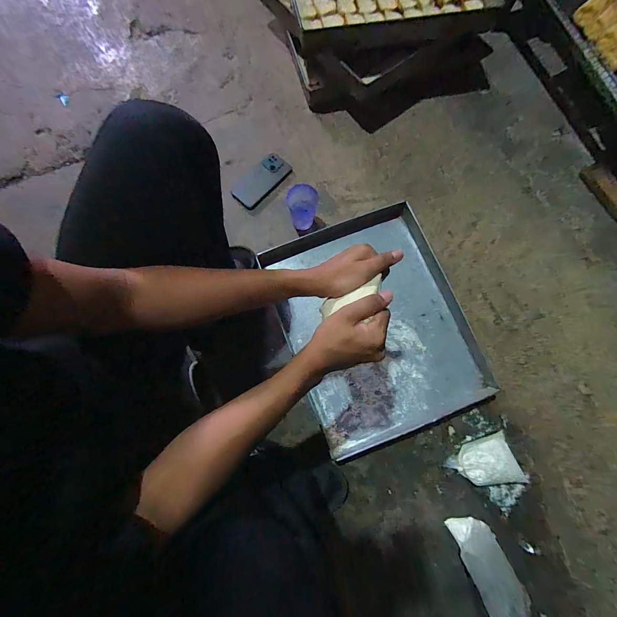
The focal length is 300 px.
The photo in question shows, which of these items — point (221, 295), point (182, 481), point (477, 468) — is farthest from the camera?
point (477, 468)

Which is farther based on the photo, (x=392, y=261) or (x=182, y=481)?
(x=392, y=261)

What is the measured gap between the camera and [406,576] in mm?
669

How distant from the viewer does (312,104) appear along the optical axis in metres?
0.869

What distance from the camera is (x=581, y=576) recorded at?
2.132 ft

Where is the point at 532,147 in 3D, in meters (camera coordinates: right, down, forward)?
(0.655, -0.472, 0.876)

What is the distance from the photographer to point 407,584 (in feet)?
2.175

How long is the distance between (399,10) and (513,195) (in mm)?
580

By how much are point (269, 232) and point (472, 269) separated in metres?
0.552

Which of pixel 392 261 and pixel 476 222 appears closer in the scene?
pixel 392 261

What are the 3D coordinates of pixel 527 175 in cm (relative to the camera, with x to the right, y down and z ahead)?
(63.2, -38.4, 86.3)

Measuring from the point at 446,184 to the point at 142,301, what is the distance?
83.5 centimetres

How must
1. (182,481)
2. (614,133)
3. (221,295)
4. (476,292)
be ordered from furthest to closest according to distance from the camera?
(614,133), (476,292), (221,295), (182,481)

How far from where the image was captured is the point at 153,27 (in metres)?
0.980

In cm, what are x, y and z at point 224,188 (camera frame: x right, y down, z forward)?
(-22.9, -32.8, 81.6)

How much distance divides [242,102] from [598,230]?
1093mm

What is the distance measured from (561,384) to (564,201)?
20.07 inches

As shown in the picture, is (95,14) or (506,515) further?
(95,14)

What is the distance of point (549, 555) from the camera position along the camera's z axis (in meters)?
0.672

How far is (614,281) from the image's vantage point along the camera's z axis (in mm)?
808

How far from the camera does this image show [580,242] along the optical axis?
0.818 meters

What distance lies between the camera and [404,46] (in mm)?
758

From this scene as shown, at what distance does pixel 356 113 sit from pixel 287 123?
0.885ft
